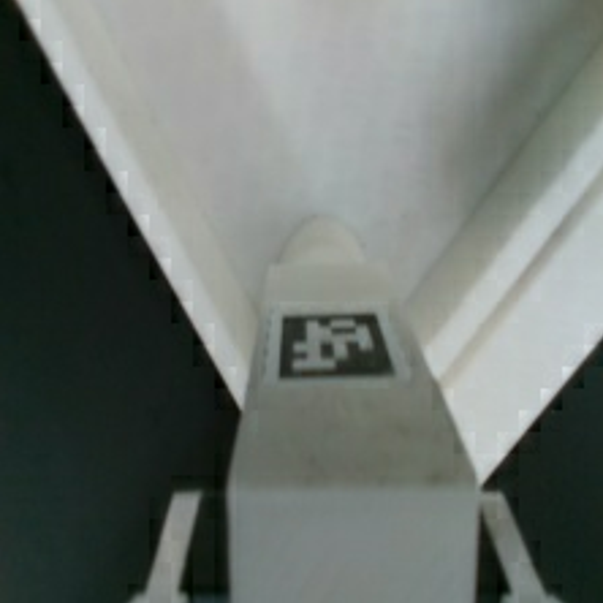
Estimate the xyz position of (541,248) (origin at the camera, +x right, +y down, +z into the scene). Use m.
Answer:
(0.066, -0.008, 0.117)

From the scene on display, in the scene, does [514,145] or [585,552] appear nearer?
[514,145]

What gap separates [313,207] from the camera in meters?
0.144

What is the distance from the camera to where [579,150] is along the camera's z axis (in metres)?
0.112

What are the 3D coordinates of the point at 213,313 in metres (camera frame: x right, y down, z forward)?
(-0.026, 0.002, 0.125)

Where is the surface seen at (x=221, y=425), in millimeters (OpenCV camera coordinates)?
(-30, 26, 159)

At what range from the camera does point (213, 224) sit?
0.479 feet

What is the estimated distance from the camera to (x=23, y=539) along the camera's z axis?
0.169m

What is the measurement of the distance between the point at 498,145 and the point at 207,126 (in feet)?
0.310

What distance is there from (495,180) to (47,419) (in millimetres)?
165

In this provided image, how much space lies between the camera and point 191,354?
15.5cm

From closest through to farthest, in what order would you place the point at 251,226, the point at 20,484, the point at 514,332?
the point at 514,332 → the point at 251,226 → the point at 20,484

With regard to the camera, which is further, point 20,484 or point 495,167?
point 20,484

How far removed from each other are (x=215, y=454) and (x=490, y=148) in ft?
0.371

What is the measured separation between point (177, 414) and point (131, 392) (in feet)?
0.056

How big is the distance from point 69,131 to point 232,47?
0.187 ft

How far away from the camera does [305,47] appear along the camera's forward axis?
13.6 cm

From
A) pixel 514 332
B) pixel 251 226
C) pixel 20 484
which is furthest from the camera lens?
pixel 20 484

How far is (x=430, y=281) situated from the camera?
0.468 ft

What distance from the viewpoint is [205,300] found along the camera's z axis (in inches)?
4.89

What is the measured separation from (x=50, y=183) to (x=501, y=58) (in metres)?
0.149

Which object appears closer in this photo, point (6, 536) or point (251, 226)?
point (251, 226)

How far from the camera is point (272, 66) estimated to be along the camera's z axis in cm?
13.7
